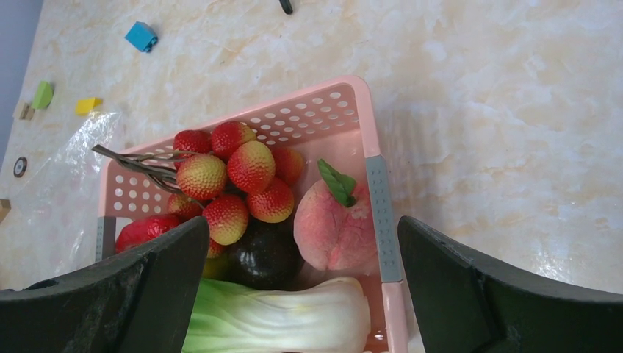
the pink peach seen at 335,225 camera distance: 224 millimeters
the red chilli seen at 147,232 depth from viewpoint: 269 millimeters
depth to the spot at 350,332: 220 millimeters
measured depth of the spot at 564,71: 242 millimeters
